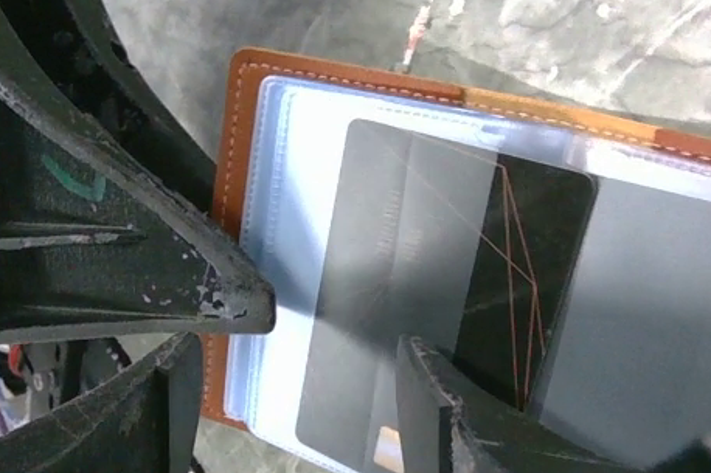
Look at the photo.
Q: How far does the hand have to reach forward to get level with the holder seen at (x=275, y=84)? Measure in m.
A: around 0.05 meters
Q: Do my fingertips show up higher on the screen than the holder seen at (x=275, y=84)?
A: no
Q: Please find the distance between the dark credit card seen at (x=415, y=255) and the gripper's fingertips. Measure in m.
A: around 0.03 meters
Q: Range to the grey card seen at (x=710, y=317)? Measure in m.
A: around 0.11 meters
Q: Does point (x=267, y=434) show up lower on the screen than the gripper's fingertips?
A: yes
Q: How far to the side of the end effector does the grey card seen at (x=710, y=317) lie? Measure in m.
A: right 0.07 meters
